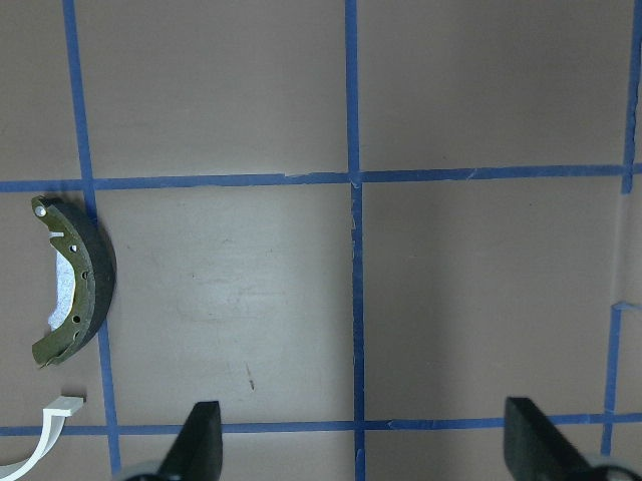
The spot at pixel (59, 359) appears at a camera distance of 42.2 cm.
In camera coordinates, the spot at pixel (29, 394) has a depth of 45.1 cm.
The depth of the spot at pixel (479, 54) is 39.8 cm.
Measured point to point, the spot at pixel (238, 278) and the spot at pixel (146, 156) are 13.5 cm apart.
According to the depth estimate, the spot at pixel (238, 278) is 43.1 cm from the camera.
